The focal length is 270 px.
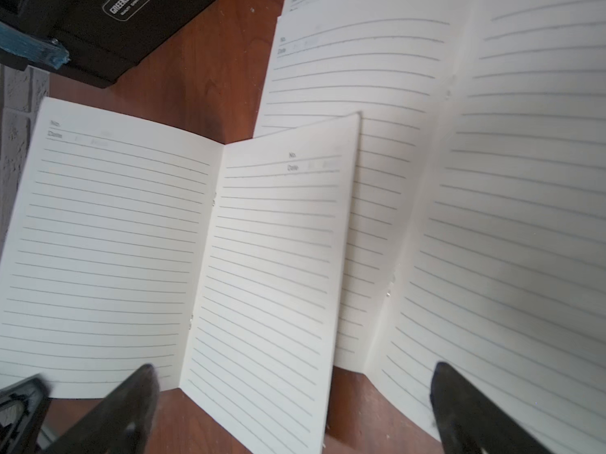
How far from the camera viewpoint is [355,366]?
157 mm

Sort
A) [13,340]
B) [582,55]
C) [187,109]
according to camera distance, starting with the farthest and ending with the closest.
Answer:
[187,109] → [13,340] → [582,55]

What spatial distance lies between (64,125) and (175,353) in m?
0.186

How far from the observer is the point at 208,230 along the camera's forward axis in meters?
0.238

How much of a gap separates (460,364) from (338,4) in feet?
0.659

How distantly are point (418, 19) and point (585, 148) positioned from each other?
95mm

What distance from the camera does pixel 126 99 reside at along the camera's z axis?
34.6 cm

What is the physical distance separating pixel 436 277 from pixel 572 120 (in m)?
0.080

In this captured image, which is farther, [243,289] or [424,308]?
[243,289]

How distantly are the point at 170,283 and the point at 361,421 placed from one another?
6.64 inches

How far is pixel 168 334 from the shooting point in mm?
227

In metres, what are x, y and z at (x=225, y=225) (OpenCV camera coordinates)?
(-0.066, -0.001, 0.228)

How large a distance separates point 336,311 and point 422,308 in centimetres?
4.8

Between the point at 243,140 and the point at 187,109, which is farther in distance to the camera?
the point at 187,109

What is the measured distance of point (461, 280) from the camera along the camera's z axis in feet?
0.427

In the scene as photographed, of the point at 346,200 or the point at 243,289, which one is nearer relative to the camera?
the point at 346,200

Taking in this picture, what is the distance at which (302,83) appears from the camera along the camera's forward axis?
0.184 meters

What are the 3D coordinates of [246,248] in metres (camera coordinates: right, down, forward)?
(-0.044, 0.016, 0.211)

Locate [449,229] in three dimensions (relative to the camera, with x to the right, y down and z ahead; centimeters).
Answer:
(7.1, 0.1, 13.4)

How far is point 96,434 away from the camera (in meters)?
0.066

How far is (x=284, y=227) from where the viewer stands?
19.0cm

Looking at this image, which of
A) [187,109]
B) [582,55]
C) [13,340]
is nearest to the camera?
[582,55]

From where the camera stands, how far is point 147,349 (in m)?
0.217
